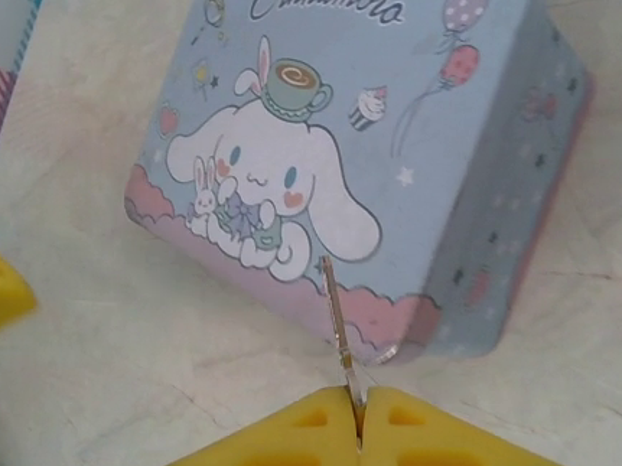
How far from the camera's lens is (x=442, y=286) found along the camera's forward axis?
0.17 meters

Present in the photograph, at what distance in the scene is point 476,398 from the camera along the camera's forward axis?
0.730 feet

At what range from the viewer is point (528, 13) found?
157 millimetres

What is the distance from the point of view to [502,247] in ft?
0.64

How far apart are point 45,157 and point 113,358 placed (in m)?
0.23

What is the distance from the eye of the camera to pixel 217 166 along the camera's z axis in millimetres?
236

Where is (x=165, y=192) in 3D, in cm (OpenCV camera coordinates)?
(-6.5, -1.8, 25.8)

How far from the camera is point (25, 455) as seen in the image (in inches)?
17.79

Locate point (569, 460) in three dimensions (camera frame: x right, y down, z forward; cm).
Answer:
(9.1, 8.0, 19.6)

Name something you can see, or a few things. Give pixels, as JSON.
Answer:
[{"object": "key", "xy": [339, 326]}]

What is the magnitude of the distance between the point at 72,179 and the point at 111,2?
0.535ft

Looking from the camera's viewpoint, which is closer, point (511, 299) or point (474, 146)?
point (474, 146)

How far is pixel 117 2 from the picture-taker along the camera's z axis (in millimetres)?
499

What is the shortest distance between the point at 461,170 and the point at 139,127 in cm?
32.8

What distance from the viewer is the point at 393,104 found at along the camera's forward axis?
0.18 m

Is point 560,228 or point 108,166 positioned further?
point 108,166

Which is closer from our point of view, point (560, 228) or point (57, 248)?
point (560, 228)

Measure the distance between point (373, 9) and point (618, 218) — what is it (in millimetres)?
116
